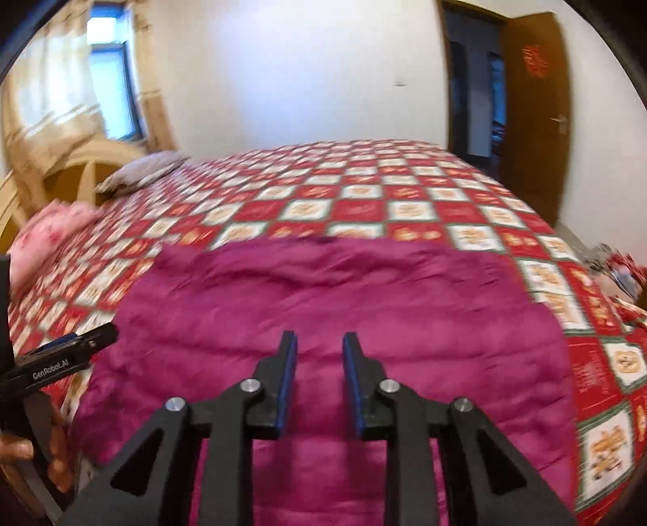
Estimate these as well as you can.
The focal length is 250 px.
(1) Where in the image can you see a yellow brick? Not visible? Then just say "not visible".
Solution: not visible
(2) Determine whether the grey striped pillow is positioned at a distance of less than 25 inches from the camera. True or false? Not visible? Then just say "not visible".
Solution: false
